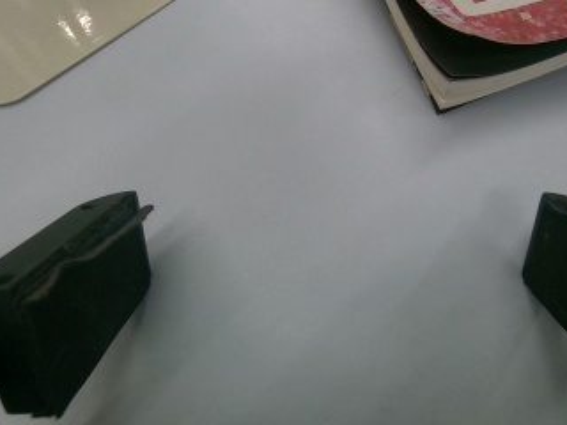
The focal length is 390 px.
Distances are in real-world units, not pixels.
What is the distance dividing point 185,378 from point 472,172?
9.1 cm

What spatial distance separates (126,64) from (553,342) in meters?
0.143

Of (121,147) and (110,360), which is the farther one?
(121,147)

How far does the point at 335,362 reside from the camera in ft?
0.286

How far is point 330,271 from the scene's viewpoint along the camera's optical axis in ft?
0.313

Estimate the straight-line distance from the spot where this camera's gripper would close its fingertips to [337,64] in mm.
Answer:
50

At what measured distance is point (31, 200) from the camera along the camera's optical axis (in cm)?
10.8

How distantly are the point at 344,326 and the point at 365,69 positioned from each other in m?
0.079

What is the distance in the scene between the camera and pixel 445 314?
0.294ft

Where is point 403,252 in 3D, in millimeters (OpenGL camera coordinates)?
(31, -10, -96)

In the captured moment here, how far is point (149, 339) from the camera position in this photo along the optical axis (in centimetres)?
9.2

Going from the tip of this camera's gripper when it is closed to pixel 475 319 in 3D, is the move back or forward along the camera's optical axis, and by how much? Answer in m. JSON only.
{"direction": "back", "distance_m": 0.022}

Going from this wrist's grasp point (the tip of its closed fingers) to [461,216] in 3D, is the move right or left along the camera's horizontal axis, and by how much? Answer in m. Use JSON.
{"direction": "right", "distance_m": 0.029}

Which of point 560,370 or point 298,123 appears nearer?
point 560,370

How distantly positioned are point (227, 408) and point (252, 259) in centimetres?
3.4

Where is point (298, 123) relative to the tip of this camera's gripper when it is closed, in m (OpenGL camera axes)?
(-0.013, 0.028, -0.003)

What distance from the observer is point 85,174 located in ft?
0.362

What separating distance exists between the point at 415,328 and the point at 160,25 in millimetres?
123

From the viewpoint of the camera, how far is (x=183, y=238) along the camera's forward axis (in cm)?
10.1

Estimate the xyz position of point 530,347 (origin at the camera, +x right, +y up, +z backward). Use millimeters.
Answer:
(58, -32, -85)

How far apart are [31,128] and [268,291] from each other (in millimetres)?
86

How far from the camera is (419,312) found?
9.0 centimetres

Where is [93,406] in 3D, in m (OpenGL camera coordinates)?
(-0.042, -0.043, -0.088)

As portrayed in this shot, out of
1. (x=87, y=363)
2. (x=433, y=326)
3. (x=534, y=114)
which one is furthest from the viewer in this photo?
(x=534, y=114)

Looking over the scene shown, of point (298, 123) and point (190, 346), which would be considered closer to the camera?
point (190, 346)

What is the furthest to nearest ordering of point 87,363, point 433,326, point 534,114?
point 534,114 → point 433,326 → point 87,363

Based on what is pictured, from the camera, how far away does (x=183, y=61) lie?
4.91 inches
